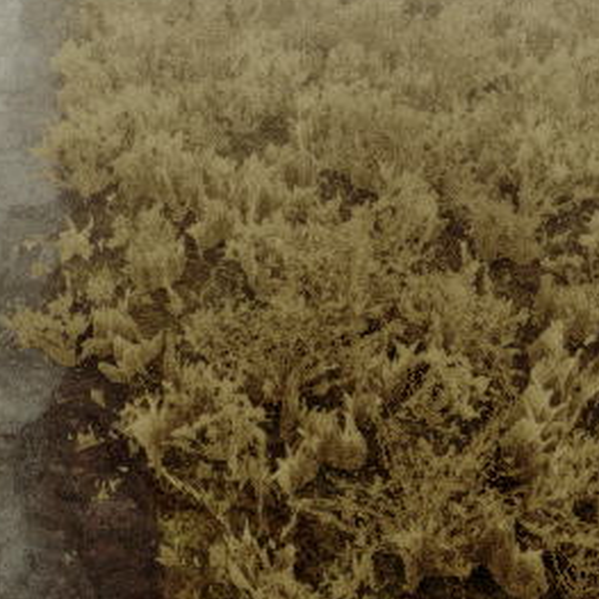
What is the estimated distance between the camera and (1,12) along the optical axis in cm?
631

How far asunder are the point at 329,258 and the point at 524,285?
1.27 metres

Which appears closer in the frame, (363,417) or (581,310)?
(363,417)

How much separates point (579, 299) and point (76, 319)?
7.90 ft

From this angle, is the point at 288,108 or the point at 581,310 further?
the point at 288,108

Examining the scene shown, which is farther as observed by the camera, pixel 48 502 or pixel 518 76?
pixel 518 76

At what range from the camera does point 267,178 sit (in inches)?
167

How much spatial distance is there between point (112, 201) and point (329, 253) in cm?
164

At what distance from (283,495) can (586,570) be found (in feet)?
3.61

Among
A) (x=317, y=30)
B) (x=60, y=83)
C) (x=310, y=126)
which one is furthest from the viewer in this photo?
(x=317, y=30)

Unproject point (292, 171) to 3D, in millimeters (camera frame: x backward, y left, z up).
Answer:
(-4675, 55, 823)

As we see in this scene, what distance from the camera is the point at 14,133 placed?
5004 millimetres

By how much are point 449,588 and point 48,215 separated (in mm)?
2893

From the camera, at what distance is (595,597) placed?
333 cm

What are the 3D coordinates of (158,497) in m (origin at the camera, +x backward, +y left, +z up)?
(-3.33, 0.64, -0.83)

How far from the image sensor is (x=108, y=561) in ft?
10.3

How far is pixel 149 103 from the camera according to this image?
4981mm

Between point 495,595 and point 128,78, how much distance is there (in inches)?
156

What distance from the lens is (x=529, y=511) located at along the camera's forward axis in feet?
10.8

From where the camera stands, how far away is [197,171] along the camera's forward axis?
4333 millimetres

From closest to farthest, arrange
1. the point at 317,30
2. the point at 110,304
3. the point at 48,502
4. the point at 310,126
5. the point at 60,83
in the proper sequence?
the point at 48,502 → the point at 110,304 → the point at 310,126 → the point at 60,83 → the point at 317,30

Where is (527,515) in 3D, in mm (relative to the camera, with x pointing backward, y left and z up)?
(-3245, -802, -763)

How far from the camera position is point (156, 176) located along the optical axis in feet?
14.6
